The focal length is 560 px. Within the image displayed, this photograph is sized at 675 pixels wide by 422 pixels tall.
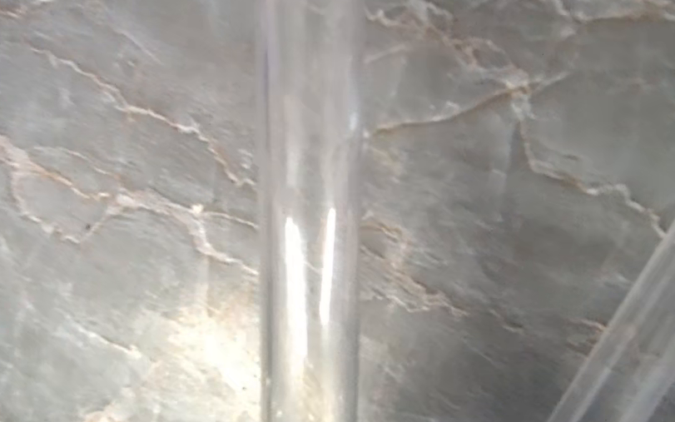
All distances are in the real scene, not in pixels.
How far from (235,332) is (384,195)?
4.9 centimetres

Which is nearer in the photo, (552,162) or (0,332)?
(552,162)

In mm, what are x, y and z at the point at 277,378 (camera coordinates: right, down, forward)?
(-15, 39, 136)

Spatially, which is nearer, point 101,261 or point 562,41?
point 562,41

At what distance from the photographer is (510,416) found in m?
0.128

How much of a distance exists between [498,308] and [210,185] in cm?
7.5

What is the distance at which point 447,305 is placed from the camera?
0.131m

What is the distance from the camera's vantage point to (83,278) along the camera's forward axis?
0.150 m

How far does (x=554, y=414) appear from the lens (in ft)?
0.413

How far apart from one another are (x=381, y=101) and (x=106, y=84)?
0.239ft

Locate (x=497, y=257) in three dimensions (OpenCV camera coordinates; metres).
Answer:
(0.036, 0.010, 0.129)

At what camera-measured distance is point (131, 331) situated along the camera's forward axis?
0.147 m

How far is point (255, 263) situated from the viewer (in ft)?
0.459

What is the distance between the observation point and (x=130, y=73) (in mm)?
147

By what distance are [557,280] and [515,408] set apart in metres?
0.029

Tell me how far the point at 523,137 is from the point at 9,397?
0.155 metres

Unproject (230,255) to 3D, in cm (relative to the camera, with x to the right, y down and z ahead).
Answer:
(-2.7, 1.1, 14.1)

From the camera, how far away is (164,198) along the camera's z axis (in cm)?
14.5

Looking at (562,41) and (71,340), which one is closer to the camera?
(562,41)

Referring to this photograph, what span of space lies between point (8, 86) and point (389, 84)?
10.5 cm

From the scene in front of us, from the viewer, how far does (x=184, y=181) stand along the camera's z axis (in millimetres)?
144
